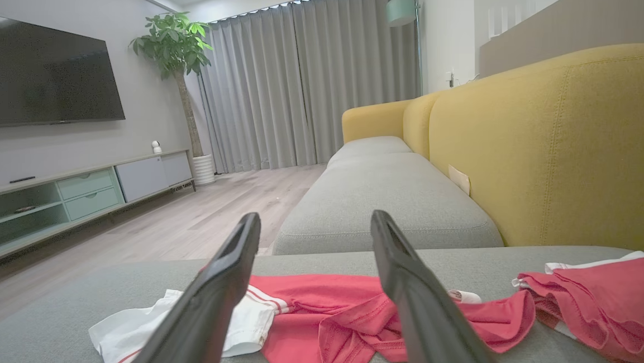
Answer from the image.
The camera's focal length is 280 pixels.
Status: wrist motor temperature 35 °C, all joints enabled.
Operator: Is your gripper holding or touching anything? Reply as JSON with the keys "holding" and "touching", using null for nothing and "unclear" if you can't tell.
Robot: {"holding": null, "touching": "unclear"}
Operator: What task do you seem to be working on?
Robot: Probably picking up or folding clothes
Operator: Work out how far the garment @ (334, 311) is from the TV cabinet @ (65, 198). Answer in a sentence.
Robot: A straight line from the garment @ (334, 311) to the TV cabinet @ (65, 198) would be 7.5 feet long.
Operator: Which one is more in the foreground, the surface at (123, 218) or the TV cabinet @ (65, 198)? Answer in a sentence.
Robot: Depth-wise, of the surface at (123, 218) and the TV cabinet @ (65, 198), the nearer is the TV cabinet @ (65, 198).
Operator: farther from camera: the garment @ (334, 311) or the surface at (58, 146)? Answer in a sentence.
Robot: Comparing how far the garment @ (334, 311) and the surface at (58, 146) are from the camera, the farther is the surface at (58, 146).
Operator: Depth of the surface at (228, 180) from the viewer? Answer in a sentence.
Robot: The surface at (228, 180) sits 11.7 feet from the camera.
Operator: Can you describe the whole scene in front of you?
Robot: I'm in a living room with a yellow and grey sofa, grey curtains, a potted tree and a wall-mounted TV above a low cabinet. Red and white clothing lies on the grey surface just ahead of my gripper.
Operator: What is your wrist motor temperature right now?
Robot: 35 °C
